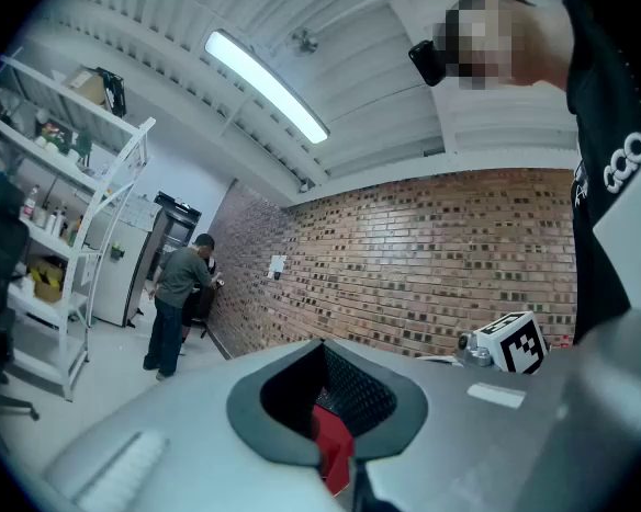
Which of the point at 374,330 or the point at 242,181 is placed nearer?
the point at 374,330

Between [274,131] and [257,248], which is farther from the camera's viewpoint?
[257,248]

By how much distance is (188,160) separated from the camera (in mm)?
4019

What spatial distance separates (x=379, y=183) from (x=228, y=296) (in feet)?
9.303

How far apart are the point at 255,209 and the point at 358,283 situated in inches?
112.69

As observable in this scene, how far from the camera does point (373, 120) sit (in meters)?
1.301

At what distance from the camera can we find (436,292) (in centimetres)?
92.8

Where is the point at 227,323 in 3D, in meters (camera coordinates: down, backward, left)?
(1.088, -2.346, 1.488)

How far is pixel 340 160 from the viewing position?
1919mm

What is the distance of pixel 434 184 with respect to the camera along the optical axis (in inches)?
46.27

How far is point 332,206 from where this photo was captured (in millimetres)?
1842

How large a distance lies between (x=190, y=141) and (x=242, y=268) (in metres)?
2.006

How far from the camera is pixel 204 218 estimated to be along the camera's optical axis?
5182 mm

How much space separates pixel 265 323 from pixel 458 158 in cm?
260.9

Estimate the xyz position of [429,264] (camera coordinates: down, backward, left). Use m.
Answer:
(0.059, -1.015, -0.750)

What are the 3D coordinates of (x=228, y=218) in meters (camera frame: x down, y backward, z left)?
(-1.090, -4.418, 2.660)

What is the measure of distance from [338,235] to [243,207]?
3286 mm

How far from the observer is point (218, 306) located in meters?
2.769

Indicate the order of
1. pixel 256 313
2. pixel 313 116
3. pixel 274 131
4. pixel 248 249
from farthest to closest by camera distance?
pixel 248 249 → pixel 256 313 → pixel 274 131 → pixel 313 116

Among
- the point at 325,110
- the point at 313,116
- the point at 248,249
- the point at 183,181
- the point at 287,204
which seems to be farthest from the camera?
the point at 183,181

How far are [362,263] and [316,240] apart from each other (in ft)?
2.078

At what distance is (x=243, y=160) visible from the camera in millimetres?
1754

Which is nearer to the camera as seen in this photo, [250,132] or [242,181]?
[250,132]
